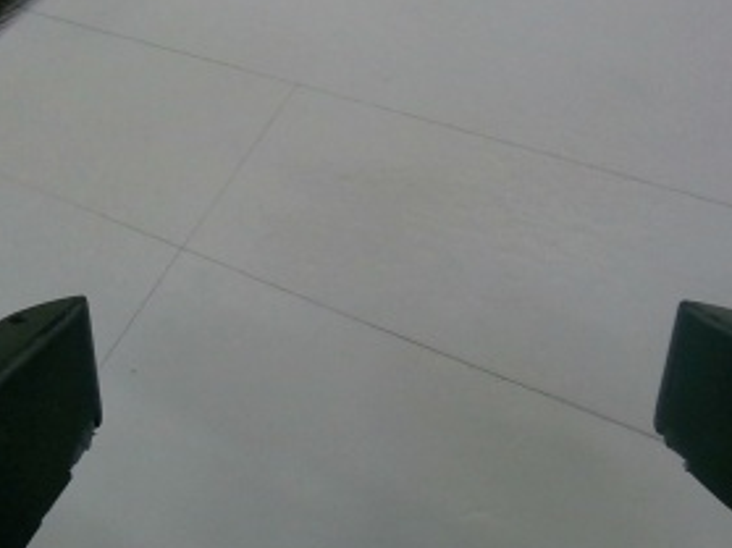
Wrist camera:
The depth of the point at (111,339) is 192 mm.
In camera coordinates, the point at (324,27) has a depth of 269 mm.
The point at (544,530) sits 160 mm from the camera.
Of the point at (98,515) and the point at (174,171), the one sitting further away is the point at (174,171).
